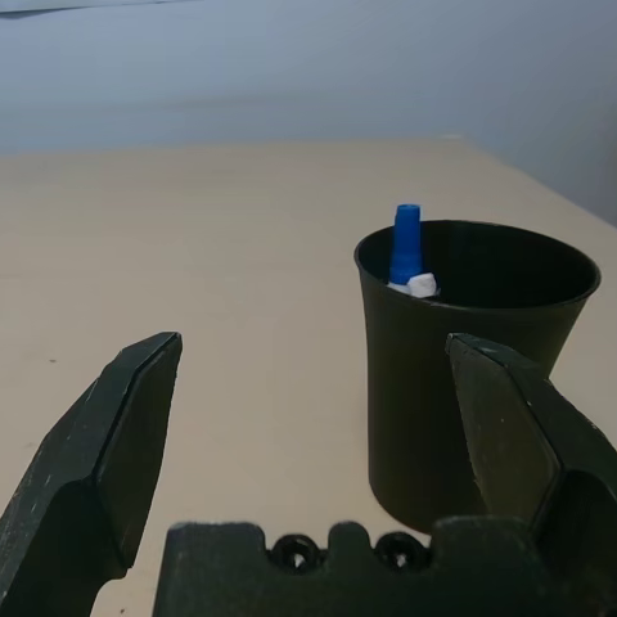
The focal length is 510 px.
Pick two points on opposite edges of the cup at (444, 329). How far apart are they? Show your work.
Real size: about 12.2 cm
Edges: (369, 478), (498, 225)
Size in pixels = sqrt((498 - 369)^2 + (478 - 225)^2) = 284 px
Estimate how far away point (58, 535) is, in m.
0.072
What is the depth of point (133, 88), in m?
1.305
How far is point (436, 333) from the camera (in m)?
0.159
